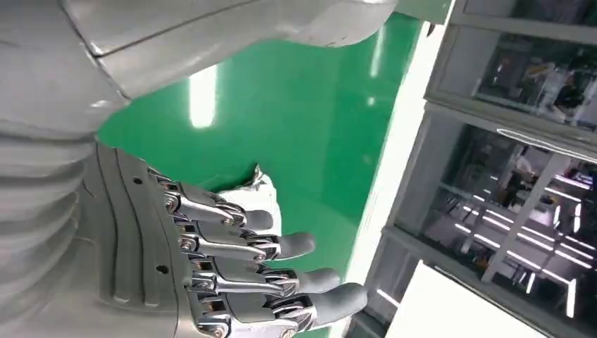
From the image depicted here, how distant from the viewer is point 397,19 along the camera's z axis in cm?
58.8

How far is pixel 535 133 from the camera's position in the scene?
2.193 meters

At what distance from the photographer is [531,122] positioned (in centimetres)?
220.0

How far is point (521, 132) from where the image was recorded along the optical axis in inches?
87.85

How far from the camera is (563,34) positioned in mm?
2049

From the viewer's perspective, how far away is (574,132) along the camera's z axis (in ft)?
6.775

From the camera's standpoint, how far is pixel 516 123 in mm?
2261
